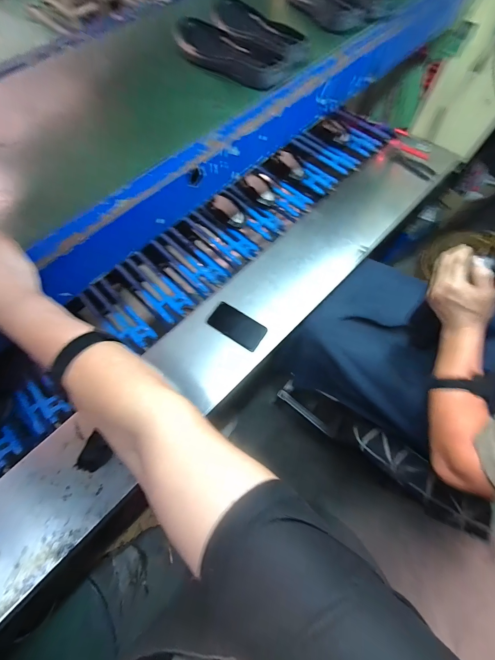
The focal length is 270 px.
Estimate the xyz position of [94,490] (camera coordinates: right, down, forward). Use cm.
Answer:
(-34.1, 35.7, 60.5)

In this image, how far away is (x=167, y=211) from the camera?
1.398ft

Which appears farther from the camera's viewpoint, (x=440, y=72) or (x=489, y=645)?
(x=489, y=645)

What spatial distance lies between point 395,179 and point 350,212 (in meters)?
0.213

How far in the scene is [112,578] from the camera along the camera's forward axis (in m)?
1.100

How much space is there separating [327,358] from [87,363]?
59.8 centimetres

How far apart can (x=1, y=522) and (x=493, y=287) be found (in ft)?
3.404

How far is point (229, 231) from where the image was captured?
36.79 inches

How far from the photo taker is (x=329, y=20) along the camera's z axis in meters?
0.559

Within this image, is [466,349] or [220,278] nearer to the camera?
[466,349]

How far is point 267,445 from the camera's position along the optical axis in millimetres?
1262

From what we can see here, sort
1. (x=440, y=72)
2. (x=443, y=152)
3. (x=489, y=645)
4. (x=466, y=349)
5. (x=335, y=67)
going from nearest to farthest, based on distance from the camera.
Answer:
1. (x=466, y=349)
2. (x=335, y=67)
3. (x=440, y=72)
4. (x=443, y=152)
5. (x=489, y=645)

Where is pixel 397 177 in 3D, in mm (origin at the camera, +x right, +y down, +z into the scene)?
(523, -530, 946)

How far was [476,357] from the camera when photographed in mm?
439

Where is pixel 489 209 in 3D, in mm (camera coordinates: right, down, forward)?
(1186, -587, 1338)

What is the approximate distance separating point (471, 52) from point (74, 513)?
1.558 m

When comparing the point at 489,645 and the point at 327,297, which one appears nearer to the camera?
the point at 327,297

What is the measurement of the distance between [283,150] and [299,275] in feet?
1.642

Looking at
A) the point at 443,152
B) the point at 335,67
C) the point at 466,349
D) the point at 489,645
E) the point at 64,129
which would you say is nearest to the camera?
the point at 466,349

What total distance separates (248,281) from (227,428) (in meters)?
0.702

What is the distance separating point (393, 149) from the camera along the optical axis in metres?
0.993

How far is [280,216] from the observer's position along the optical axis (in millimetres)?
916

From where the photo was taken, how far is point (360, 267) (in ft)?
2.646
